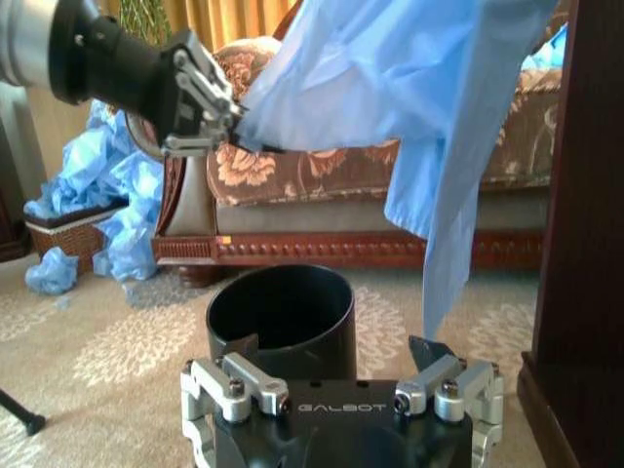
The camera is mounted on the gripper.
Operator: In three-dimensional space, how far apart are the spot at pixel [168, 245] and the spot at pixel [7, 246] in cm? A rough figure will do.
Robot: 121 centimetres.
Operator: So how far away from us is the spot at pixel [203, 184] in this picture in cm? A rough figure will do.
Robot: 106 centimetres.
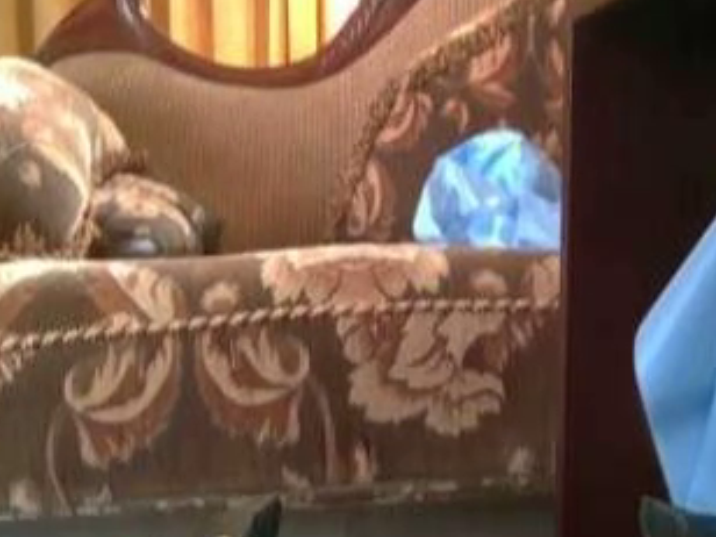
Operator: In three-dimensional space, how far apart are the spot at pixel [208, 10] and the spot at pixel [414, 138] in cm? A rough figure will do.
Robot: 115 centimetres.
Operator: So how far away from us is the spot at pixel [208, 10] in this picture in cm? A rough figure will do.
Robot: 239 centimetres.
